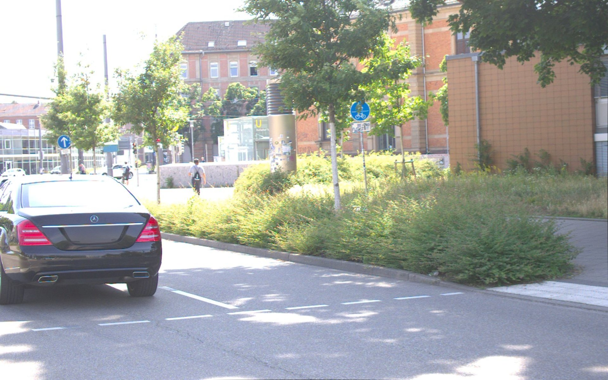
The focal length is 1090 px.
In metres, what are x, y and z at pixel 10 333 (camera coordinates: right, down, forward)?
(-2.77, 1.39, 10.31)

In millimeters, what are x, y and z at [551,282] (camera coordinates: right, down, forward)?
(3073, 1179, 13340)

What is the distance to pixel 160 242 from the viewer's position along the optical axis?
11921mm

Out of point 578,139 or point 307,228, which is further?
point 578,139

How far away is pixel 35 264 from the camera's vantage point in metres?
11.4

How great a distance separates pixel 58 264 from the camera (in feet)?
37.6

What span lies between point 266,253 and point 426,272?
212 inches

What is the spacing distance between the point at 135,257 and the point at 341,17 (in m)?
7.46

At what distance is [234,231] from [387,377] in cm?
1346

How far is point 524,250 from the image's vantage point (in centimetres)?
1351

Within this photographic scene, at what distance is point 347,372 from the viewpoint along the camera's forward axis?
814cm

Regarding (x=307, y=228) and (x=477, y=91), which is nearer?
(x=307, y=228)

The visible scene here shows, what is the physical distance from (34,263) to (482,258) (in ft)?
17.7

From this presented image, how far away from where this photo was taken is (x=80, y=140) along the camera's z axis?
47680 millimetres

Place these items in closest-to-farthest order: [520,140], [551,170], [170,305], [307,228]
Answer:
[170,305] → [307,228] → [551,170] → [520,140]

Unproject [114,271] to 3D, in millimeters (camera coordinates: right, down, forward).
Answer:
(-2040, 929, 11825)

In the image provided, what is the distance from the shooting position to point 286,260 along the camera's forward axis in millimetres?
18108

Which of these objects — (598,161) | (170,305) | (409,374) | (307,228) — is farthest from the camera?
(598,161)

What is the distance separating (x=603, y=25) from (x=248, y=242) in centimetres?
858

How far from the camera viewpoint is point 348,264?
53.4 ft

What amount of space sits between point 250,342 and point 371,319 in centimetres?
193

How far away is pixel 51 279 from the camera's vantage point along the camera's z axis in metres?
11.5

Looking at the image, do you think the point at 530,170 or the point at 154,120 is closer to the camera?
the point at 154,120
